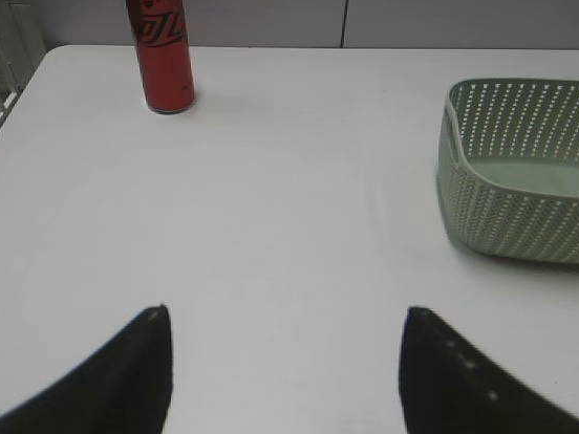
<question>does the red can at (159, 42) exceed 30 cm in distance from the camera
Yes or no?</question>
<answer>Yes</answer>
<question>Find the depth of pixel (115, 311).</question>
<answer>Roughly 38.9 cm</answer>
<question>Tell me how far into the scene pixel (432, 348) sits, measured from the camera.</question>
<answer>Roughly 9.8 cm</answer>
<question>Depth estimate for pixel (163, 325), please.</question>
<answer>Roughly 10.9 cm</answer>
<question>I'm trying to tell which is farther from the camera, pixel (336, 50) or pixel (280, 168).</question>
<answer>Pixel (336, 50)</answer>
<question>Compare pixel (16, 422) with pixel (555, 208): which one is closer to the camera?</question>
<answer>Pixel (16, 422)</answer>
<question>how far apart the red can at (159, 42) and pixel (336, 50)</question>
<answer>Roughly 25.7 cm</answer>
